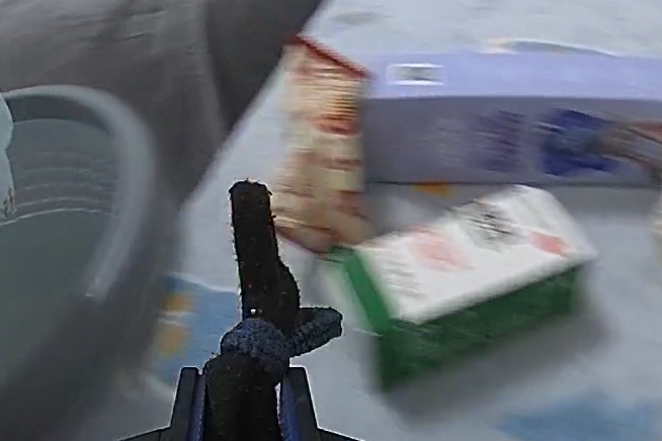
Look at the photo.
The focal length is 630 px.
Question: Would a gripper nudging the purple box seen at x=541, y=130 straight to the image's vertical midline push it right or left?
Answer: left

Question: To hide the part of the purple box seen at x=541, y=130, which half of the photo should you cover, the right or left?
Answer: right

